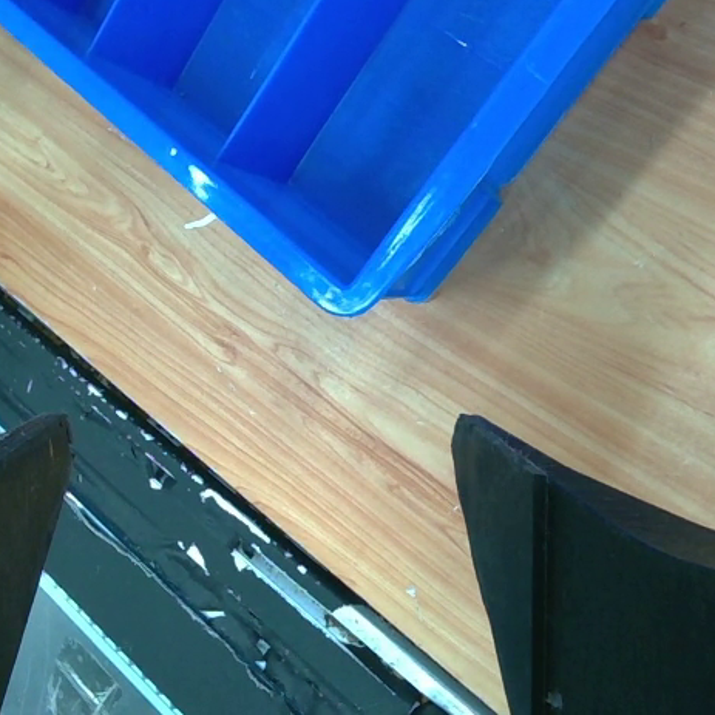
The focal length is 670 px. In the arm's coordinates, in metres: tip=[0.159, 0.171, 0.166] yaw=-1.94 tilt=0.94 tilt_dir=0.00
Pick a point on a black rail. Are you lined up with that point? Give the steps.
Black rail: pixel (149, 499)
Going straight down, the gripper lands at: (431, 382)
Gap right in the picture ~ -0.156 m
Gap up in the picture ~ -0.070 m
Picture right, in the arm's axes = (cos(yaw), sin(yaw)) = (cos(-1.94), sin(-1.94)) = (-0.361, -0.933)
Picture up, in the arm's axes = (-sin(yaw), cos(yaw)) = (0.933, -0.361)
Move = gap right * picture right + gap up * picture up = -0.156 * (-0.361, -0.933) + (-0.070) * (0.933, -0.361) = (-0.009, 0.171) m
Goal = tip + move = (0.159, 0.171) + (-0.009, 0.171) = (0.150, 0.342) m
Length of the move = sqrt((-0.009)**2 + 0.171**2) = 0.171 m
Lined up (within 0.02 m)? 0.171 >= 0.02, so no
